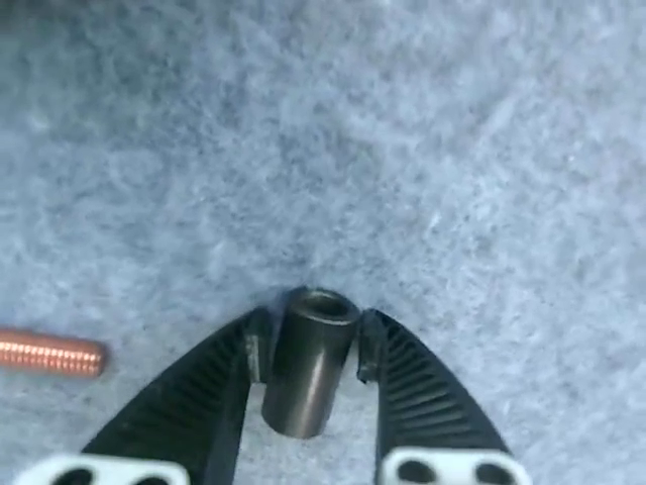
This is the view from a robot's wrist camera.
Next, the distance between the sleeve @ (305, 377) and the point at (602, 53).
roughly 10.2 cm
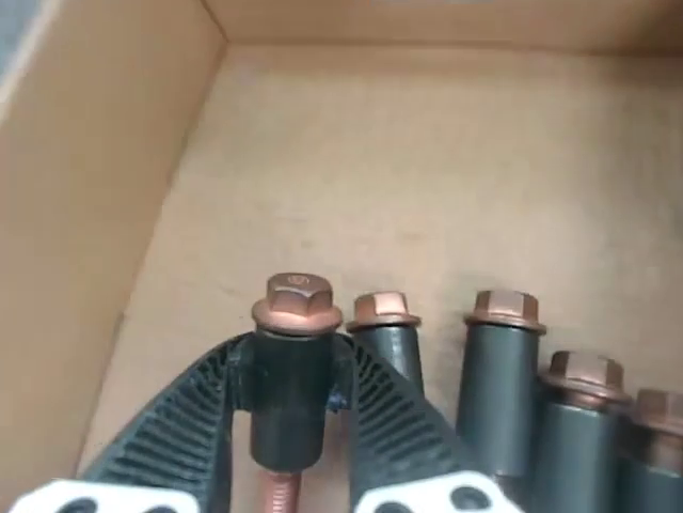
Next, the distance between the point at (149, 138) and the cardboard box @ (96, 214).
roughly 3.9 cm
